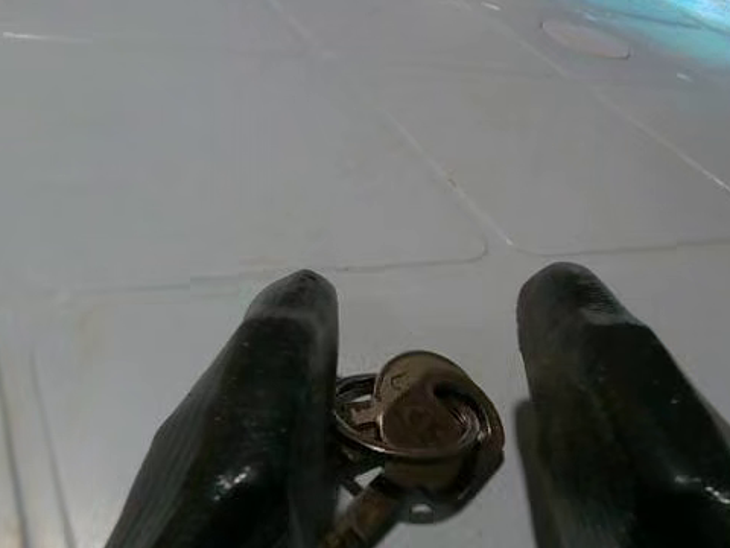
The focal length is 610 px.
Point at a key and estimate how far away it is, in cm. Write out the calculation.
Location: (417, 420)
Opposite edges: (344, 379), (426, 521)
Span in pixels = sqrt((426 - 344)^2 + (521 - 379)^2) = 164 px
Physical span ≈ 2.7 cm
Depth = focal length * physical span / span in pixels = 610 * 2.7 / 164 = 10.0 cm
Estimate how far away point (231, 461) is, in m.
0.06
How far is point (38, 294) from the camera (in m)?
0.11
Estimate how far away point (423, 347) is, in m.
0.11
